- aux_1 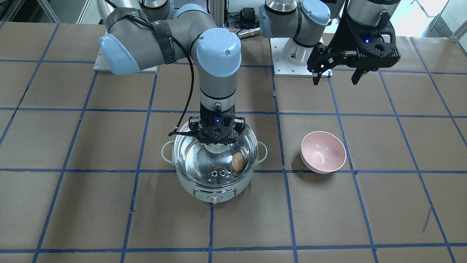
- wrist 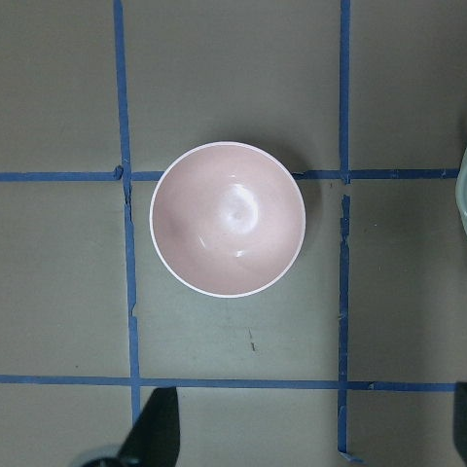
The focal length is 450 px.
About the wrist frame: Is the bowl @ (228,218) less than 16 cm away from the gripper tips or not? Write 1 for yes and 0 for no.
0
